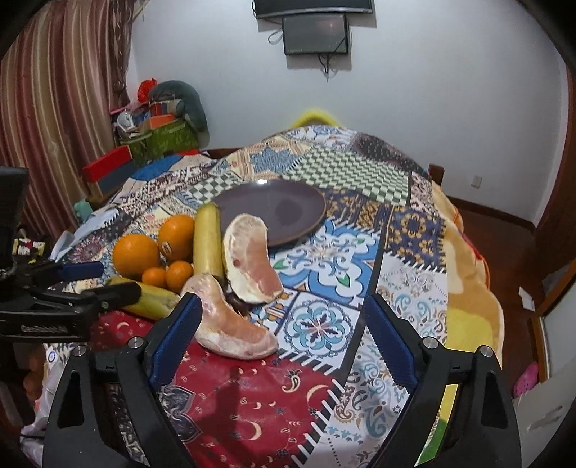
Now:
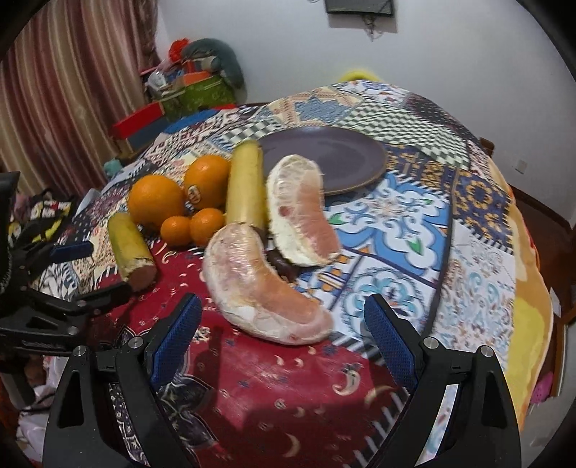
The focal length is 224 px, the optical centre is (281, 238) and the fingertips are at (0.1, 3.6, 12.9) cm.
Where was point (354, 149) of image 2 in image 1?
[298, 201]
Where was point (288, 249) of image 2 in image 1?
[241, 291]
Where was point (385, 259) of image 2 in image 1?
[317, 293]
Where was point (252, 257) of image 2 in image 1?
[215, 298]
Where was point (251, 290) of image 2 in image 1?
[216, 322]
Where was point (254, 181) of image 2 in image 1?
[214, 239]
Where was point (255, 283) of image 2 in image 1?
[218, 317]
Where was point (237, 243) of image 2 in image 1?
[203, 289]
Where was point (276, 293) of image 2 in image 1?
[234, 323]
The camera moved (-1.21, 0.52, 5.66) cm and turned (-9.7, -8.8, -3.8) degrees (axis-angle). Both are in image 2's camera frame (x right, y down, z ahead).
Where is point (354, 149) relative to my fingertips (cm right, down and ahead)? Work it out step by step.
Same point in image 1: (298, 201)
Lens distortion: too large to triangulate
Depth by eye ≈ 27.7 cm
Right of the camera ≈ 10.1 cm
Down from the camera ≈ -12.3 cm
Offset = (right, down, depth) − fingertips = (10.1, -12.3, 27.7) − (0.1, 3.6, 12.9) = (10.0, -15.9, 14.8) cm
Between the fingers? no
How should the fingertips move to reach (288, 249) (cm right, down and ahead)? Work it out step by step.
Same point in image 1: (241, 291)
Lens distortion: small
Without the rotation = (241, 291) rotated by (9.7, 8.8, 3.8) degrees = (274, 250)
Parallax in x = 274 − 288 = -14 px
Pixels from centre = 274 − 281 = -7 px
Depth = (focal length × move right − pixels from centre × move ahead) / parallax = (224 × (-1.21) − (-7) × 5.66) / (-14) = (-271.04 − (-39.62)) / (-14) = -231.42 / (-14) = 16.5 cm
Right of the camera = (x − centre x) × depth / focal length = (288 − 281) × 16.5 / 224 = 0.5 cm
Down from the camera = (y − centre y) × depth / focal length = (249 − 238) × 16.5 / 224 = 0.8 cm
Offset = (right, down, depth) − fingertips = (0.5, 0.8, 16.5) − (0.1, 3.6, 12.9) = (0.4, -2.8, 3.6) cm
Between the fingers? no
